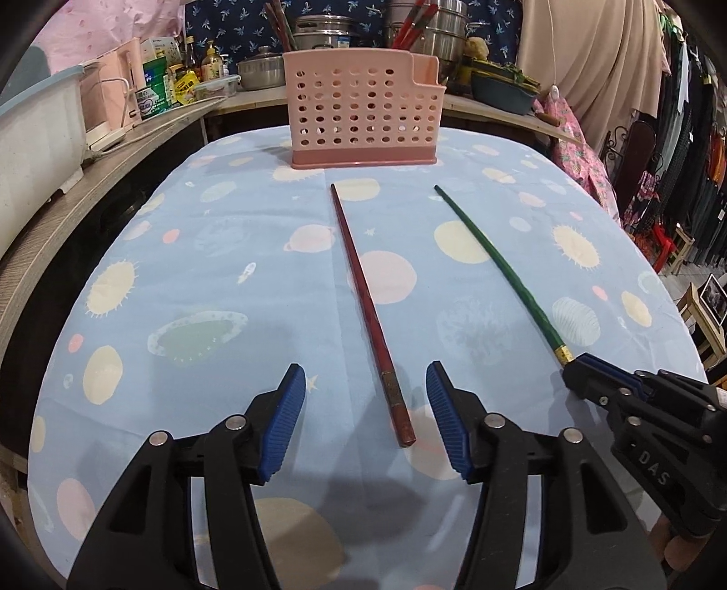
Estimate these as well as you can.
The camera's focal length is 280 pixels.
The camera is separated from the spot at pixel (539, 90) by 58.3 centimeters.
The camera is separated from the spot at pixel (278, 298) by 17.6 centimeters.
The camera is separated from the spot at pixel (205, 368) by 14.0 centimeters.
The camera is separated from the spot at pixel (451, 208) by 25.5 centimeters.
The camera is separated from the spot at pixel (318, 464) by 11.3 centimeters.
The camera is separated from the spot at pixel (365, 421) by 12.8 centimeters.
